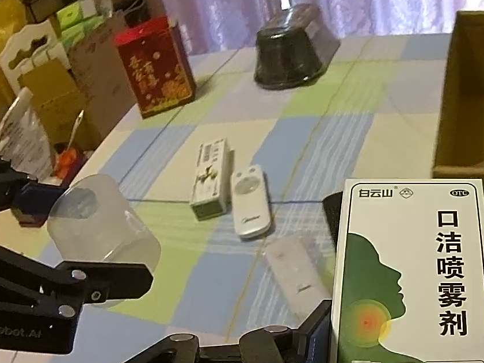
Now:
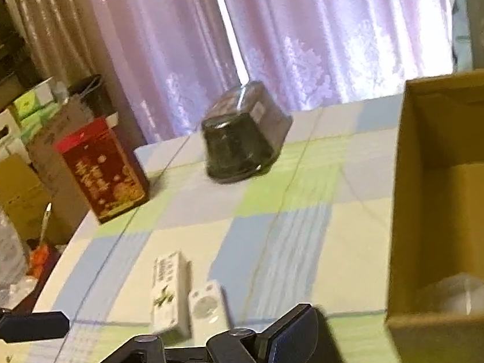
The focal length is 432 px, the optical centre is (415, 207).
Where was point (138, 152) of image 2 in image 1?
[188, 58]
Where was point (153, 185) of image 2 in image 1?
[199, 88]
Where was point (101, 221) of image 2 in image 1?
[144, 115]
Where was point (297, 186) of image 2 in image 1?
[342, 97]
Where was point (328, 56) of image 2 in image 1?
[372, 1]
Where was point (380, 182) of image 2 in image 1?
[420, 101]
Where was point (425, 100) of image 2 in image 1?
[472, 30]
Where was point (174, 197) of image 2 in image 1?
[221, 97]
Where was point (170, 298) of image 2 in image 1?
[213, 176]
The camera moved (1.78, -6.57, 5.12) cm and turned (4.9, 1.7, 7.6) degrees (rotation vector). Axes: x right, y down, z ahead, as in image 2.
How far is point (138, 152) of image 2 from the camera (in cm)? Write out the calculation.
In image 1: (188, 58)
Lens distortion: too large to triangulate
Estimated depth ≈ 76.4 cm
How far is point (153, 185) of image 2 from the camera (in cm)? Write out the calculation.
In image 1: (199, 88)
Lens distortion: too large to triangulate
Estimated depth ≈ 65.3 cm
